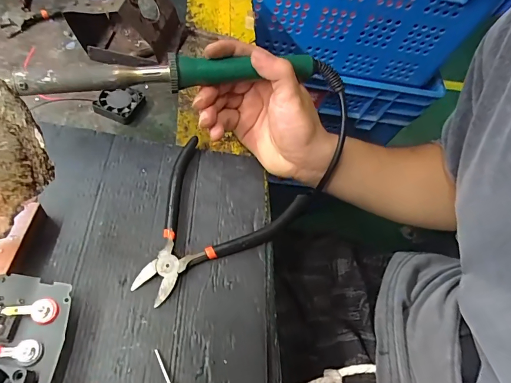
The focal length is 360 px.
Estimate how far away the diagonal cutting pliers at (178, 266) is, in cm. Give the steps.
Opposite edges: (130, 289), (311, 196)
Real size parallel to the image plane ~ 16.9 cm
Size in pixels = sqrt((311 - 130)**2 + (289 - 196)**2) = 203 px
Distance from the camera = focal length * real size / size in pixels = 360 * 16.9 / 203 = 30.0 cm
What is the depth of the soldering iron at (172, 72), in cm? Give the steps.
Opposite edges: (9, 78), (335, 72)
Real size parallel to the image plane ~ 27.0 cm
Size in pixels = sqrt((335 - 9)**2 + (78 - 72)**2) = 326 px
Distance from the camera = focal length * real size / size in pixels = 360 * 27.0 / 326 = 29.8 cm
